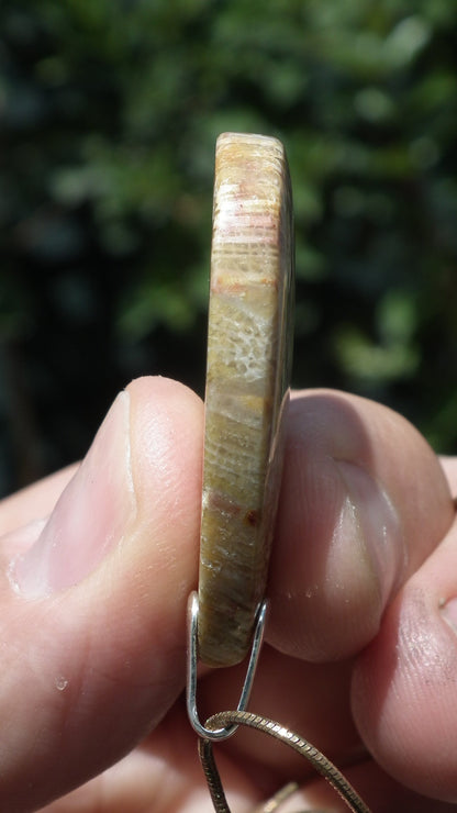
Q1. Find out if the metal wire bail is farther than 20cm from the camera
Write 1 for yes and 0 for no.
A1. 0

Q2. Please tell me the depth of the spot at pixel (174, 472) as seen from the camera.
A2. 10.2cm

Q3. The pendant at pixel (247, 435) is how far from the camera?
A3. 9.1cm

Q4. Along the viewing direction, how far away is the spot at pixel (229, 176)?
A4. 9.3cm

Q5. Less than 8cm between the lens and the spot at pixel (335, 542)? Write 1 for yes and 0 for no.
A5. 0

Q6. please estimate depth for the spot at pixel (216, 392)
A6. 9.1cm

